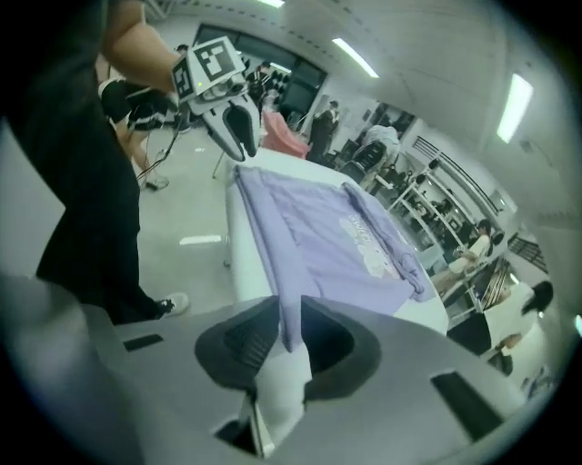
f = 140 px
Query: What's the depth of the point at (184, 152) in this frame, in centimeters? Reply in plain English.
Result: In this image, the depth of the point at (184, 152) is roughly 159.8 cm.
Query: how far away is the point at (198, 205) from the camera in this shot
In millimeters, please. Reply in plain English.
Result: Relative to the camera, the point at (198, 205) sits at a depth of 1183 mm.
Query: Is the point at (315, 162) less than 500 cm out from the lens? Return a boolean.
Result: True
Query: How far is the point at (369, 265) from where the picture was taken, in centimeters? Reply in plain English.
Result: Relative to the camera, the point at (369, 265) sits at a depth of 25.0 cm.
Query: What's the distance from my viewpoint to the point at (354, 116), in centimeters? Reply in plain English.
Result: In camera coordinates, the point at (354, 116) has a depth of 362.2 cm.
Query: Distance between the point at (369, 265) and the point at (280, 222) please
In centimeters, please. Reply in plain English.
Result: The point at (369, 265) and the point at (280, 222) sit about 19.7 cm from each other.
